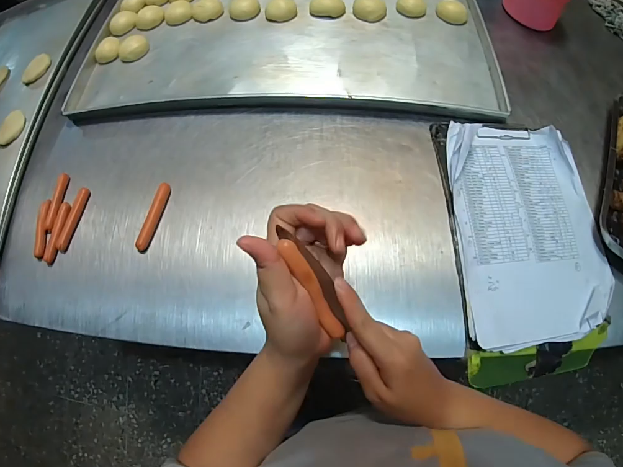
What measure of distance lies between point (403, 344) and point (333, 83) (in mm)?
399

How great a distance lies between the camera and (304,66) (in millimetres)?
547

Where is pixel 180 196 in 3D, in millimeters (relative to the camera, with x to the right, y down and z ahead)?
(-173, -50, 483)

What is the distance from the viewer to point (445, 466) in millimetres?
216

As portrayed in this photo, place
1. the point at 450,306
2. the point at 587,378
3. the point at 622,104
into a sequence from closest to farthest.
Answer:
1. the point at 450,306
2. the point at 622,104
3. the point at 587,378

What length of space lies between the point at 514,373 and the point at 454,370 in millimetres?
81

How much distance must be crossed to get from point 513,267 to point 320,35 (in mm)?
463

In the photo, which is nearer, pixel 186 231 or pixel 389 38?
pixel 186 231

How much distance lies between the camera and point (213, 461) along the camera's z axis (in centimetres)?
28.5

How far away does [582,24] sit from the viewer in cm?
61.2

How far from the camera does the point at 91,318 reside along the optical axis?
433mm

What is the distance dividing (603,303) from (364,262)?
335 mm

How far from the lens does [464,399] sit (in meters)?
0.294

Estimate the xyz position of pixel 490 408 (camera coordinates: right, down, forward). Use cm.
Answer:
(16.8, 16.0, 29.9)

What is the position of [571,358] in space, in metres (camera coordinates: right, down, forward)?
(0.331, 0.153, 0.383)

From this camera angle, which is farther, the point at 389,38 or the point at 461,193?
the point at 389,38

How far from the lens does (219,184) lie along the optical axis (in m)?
0.486

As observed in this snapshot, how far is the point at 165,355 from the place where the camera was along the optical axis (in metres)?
1.306

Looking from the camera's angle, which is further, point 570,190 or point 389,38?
point 389,38

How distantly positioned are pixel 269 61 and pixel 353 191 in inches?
10.15

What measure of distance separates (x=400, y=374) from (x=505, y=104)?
0.440 metres

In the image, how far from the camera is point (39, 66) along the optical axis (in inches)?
22.87

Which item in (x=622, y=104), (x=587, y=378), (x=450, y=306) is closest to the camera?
(x=450, y=306)
